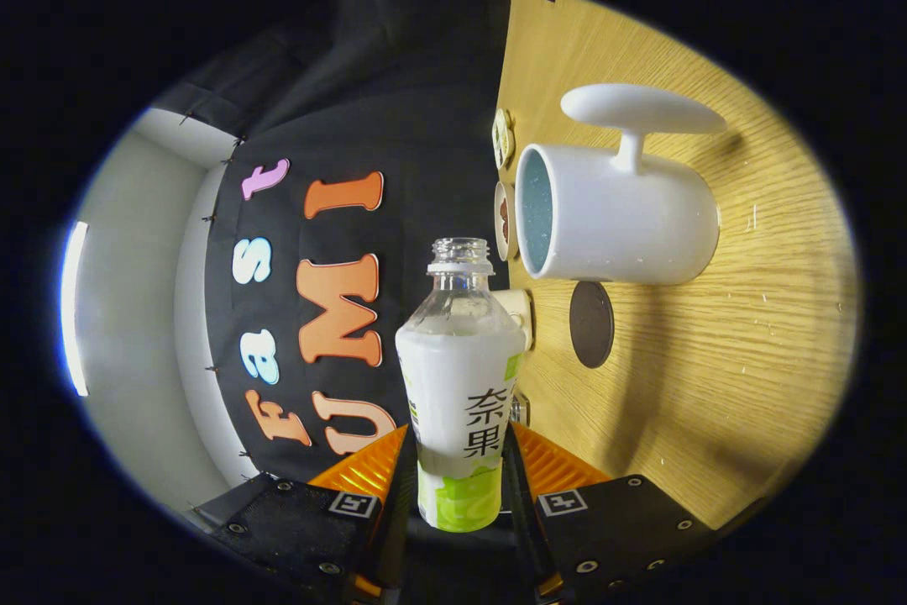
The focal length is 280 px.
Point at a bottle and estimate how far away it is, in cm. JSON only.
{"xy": [458, 341], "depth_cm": 9.4}
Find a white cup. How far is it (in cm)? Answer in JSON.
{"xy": [616, 213], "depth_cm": 7.6}
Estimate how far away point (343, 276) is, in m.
0.760
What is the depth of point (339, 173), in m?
0.772
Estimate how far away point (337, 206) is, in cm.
76.8
